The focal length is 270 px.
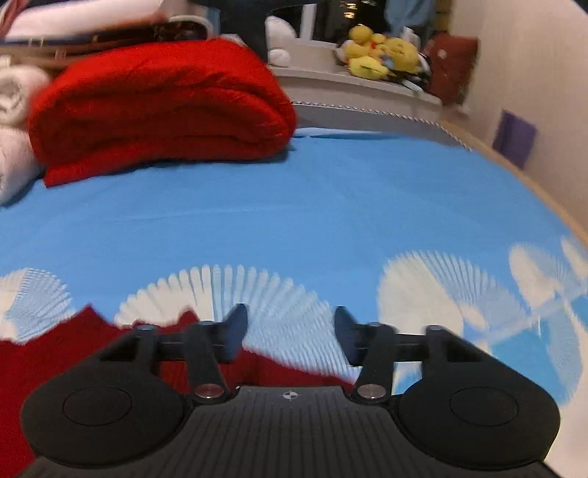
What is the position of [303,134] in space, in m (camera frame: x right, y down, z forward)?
(0.030, -0.282, 0.650)

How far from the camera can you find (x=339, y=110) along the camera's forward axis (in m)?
0.867

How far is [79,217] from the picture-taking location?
0.348 meters

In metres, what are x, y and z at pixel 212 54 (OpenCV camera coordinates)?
(-0.145, -0.352, 0.398)

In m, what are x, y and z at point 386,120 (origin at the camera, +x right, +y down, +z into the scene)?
(0.341, -0.452, 0.870)

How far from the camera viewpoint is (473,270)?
1.136ft

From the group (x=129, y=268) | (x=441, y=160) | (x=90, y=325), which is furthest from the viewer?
(x=441, y=160)

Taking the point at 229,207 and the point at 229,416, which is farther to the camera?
the point at 229,207

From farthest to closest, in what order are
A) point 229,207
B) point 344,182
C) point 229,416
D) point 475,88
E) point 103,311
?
point 475,88
point 344,182
point 229,207
point 103,311
point 229,416

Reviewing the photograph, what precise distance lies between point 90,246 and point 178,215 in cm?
14.0

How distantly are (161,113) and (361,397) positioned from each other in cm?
49.6

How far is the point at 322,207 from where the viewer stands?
0.419 m

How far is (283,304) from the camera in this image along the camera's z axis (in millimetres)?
281

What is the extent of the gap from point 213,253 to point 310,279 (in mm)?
121

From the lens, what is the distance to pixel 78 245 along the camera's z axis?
0.304 meters

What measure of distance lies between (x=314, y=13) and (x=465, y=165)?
1.408 metres

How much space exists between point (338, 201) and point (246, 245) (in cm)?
17.8

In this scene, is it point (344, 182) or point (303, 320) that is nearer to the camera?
point (303, 320)

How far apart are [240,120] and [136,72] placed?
20.7 cm

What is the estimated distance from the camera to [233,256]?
0.326 meters

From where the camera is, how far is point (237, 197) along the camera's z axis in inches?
16.62

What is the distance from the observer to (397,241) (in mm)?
377

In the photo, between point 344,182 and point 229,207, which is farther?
point 344,182
